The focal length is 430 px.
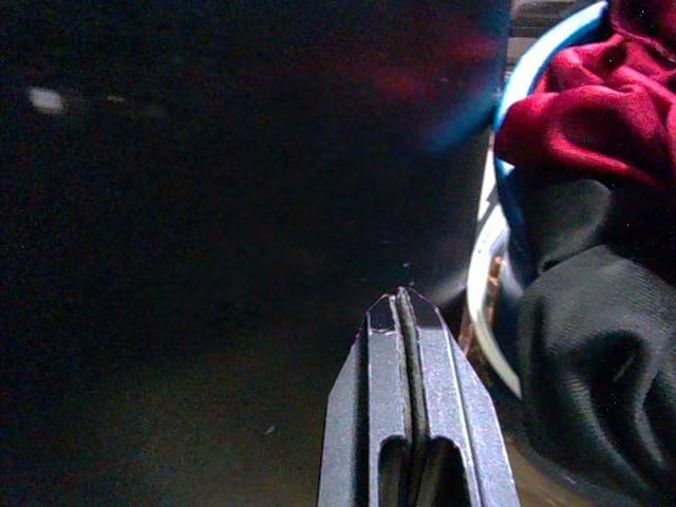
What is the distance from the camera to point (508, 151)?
24.1 centimetres

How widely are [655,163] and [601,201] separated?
0.023 m

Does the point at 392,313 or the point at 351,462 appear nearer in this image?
the point at 351,462

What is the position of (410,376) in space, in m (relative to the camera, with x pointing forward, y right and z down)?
(0.080, 0.013, 0.023)

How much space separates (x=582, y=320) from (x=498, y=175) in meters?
0.132

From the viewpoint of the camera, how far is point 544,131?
0.205m

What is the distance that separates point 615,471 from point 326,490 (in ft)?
0.457

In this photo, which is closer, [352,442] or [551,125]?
[352,442]

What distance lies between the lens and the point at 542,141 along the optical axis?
207 millimetres

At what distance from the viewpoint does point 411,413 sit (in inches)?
2.91

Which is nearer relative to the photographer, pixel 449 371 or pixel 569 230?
pixel 449 371

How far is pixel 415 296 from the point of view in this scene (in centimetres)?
9.6

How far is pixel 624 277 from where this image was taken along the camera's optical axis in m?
0.160

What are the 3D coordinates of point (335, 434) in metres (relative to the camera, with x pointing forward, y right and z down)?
(0.071, -0.001, 0.030)

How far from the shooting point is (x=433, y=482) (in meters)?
0.072

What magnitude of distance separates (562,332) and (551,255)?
0.132ft

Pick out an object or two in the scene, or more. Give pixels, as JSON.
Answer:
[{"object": "dark grey cloth", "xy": [592, 359]}]

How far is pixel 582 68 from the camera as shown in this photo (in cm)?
24.9
